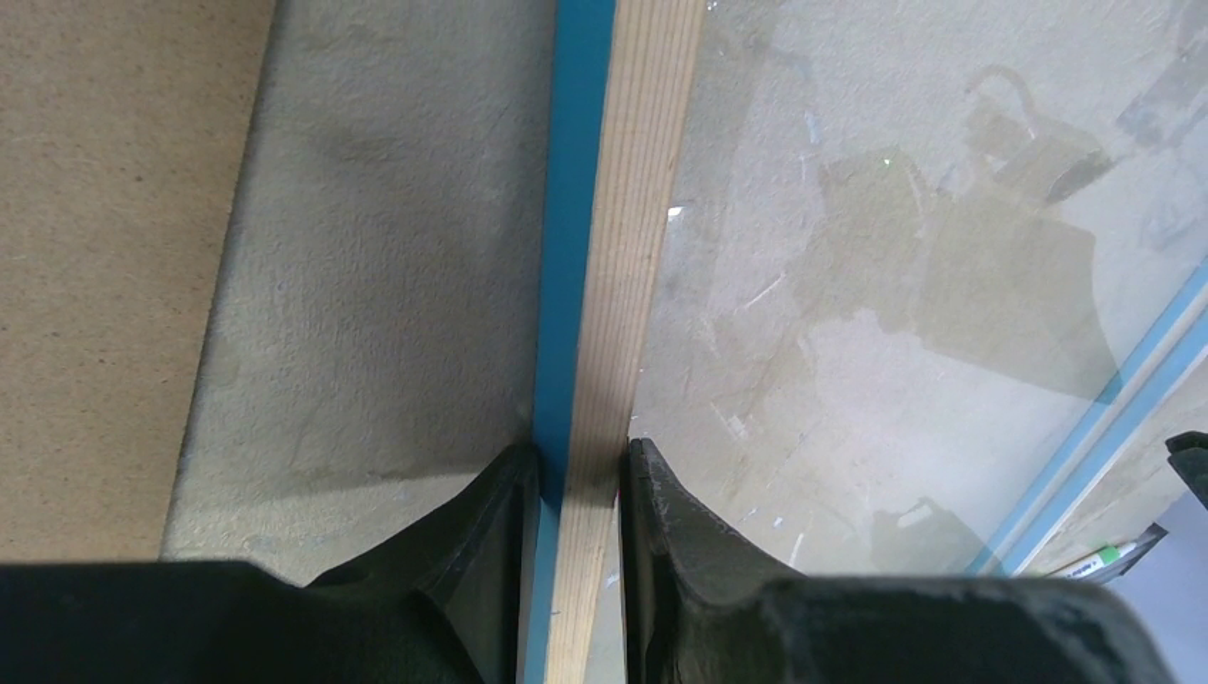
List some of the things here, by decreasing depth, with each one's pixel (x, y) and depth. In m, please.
light blue strip: [1154, 337], 0.301 m
light blue strip: [583, 27], 0.093 m
brown cardboard sheet: [124, 123], 0.077 m

